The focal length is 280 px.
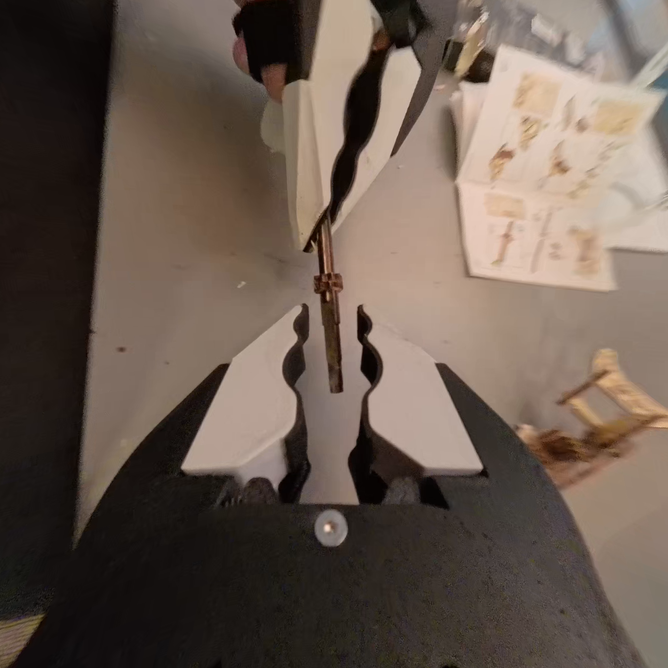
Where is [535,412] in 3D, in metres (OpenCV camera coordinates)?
(0.157, 0.061, 0.219)

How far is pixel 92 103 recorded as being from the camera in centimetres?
17.6

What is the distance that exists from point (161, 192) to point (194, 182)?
21 mm

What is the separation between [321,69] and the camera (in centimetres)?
10.5

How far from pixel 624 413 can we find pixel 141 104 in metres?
0.443

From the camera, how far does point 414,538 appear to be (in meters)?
0.048

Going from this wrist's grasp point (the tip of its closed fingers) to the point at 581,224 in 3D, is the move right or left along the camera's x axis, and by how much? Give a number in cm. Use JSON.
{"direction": "right", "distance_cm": 23.9}

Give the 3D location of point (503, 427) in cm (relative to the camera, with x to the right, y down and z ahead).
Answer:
(4.4, 2.4, 7.3)

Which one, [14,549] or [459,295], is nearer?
[14,549]

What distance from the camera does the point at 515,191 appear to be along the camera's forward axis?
259 mm

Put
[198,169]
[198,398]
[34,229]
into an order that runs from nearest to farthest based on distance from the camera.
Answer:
1. [198,398]
2. [34,229]
3. [198,169]

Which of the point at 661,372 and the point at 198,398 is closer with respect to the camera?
the point at 198,398

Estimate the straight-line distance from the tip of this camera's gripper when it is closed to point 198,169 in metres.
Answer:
0.134

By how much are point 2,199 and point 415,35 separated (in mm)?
225

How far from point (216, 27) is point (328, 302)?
248 millimetres

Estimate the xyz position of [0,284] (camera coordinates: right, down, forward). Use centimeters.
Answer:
(-16.8, -2.5, 14.2)

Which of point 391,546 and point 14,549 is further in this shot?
point 14,549

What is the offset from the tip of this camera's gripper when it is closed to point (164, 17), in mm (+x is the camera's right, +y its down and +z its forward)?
(-123, -214, 50)

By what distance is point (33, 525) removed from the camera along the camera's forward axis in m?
0.132

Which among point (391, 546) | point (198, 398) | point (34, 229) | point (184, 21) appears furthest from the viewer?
point (184, 21)

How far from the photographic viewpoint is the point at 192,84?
197 mm

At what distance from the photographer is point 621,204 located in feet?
0.983

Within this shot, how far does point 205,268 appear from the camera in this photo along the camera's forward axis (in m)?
0.172

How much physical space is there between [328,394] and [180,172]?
17.2cm

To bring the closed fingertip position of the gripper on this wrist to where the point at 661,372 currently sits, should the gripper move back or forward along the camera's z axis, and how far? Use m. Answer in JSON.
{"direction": "forward", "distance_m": 0.116}

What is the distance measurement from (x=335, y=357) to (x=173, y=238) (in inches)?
4.99

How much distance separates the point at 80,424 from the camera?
14.2 centimetres
